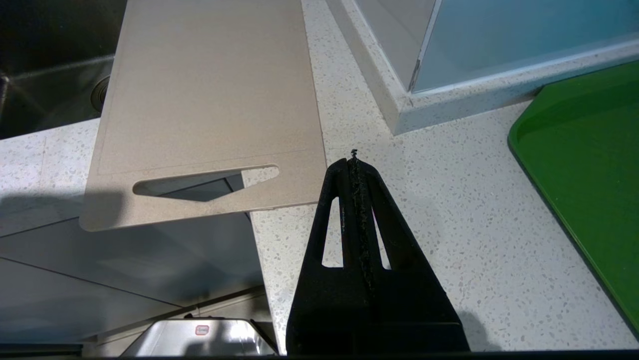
Can you estimate how far pixel (526, 246) is from the bench at (449, 225)? -> Around 2.9 inches.
Can you estimate how far pixel (58, 245) is from pixel (526, 322)? -> Around 21.2 inches.
Can you estimate how far pixel (523, 248) is from pixel (156, 127)? -> Around 16.0 inches.
Can you estimate how far pixel (432, 96) is from pixel (151, 208)? -> Around 12.1 inches.
The bench at (449, 225) or pixel (156, 127), which one's closer? -> The bench at (449, 225).
